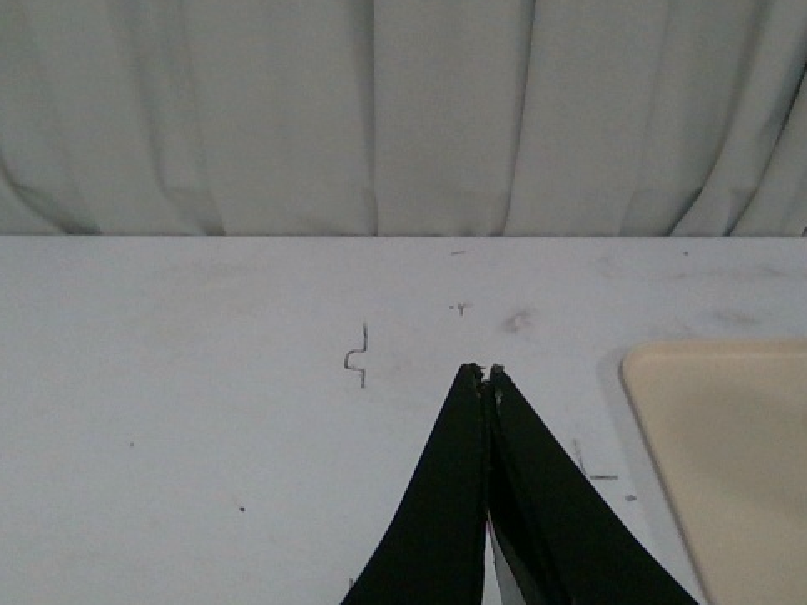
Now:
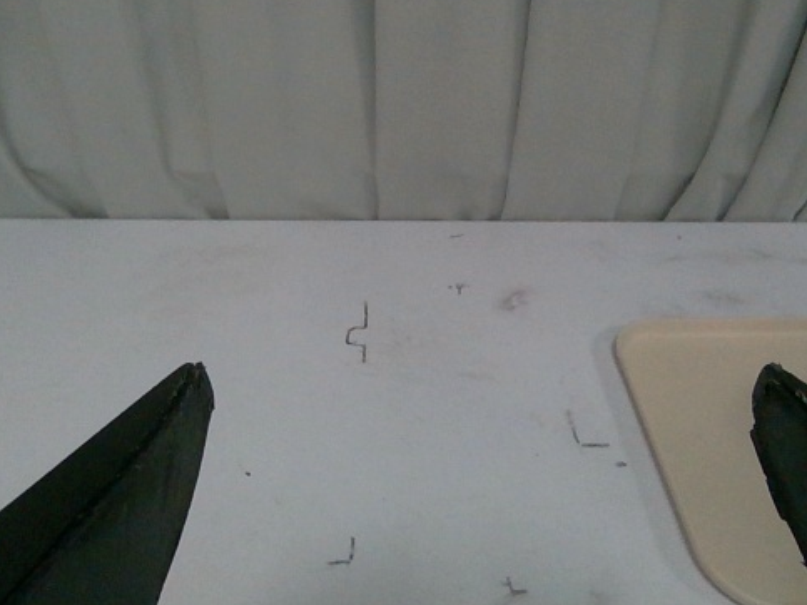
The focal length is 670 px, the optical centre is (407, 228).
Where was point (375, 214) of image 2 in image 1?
[374, 230]
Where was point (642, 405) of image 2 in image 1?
[651, 433]
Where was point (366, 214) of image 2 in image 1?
[365, 230]
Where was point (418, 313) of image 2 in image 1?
[419, 335]
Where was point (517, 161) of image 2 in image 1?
[519, 176]
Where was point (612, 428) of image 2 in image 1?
[620, 459]
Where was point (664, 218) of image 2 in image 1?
[670, 233]
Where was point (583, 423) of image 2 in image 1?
[590, 453]
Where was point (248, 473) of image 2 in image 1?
[242, 509]
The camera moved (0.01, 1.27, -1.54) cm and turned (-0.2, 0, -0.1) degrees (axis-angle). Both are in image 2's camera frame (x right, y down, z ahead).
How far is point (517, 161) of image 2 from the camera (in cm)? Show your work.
Match in image 1: (519, 176)
Lens distortion: small
With the camera's turn undone = (519, 176) rotated by (0.2, 0, 0.1) degrees = (519, 174)
Shift in y = 174 - 161 = 13 px
Pixels from centre = 174 - 228 = -54 px
Depth = (focal length * move down - pixels from centre * move ahead) / shift = (670 * 1.27 - (-54) * (-1.54)) / 13 = (850.9 - 83.16) / 13 = 767.74 / 13 = 59.1 cm
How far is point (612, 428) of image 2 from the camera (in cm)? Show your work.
Match in image 1: (620, 459)
Lens distortion: small
With the camera's turn undone = (620, 459) rotated by (0.2, 0, 0.1) degrees = (619, 457)
Shift in y = 457 - 428 = 29 px
Pixels from centre = 457 - 228 = 229 px
Depth = (focal length * move down - pixels from centre * move ahead) / shift = (670 * 1.27 - 229 * (-1.54)) / 29 = (850.9 - (-352.66)) / 29 = 1203.56 / 29 = 41.5 cm
